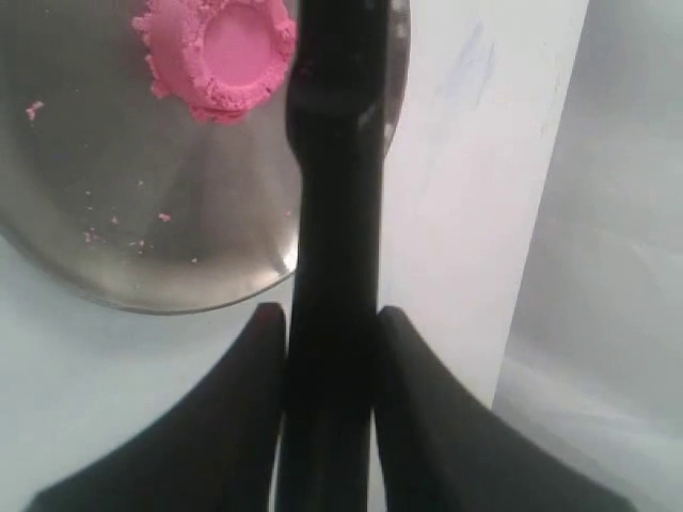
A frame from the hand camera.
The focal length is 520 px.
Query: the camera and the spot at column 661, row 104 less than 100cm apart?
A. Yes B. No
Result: A
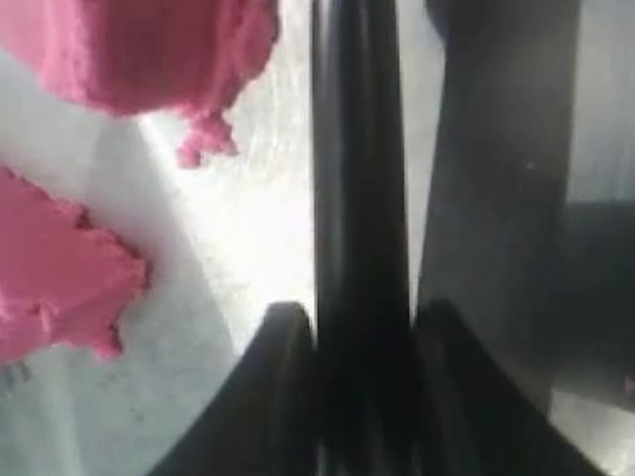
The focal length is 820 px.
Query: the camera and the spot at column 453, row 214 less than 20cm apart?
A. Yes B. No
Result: A
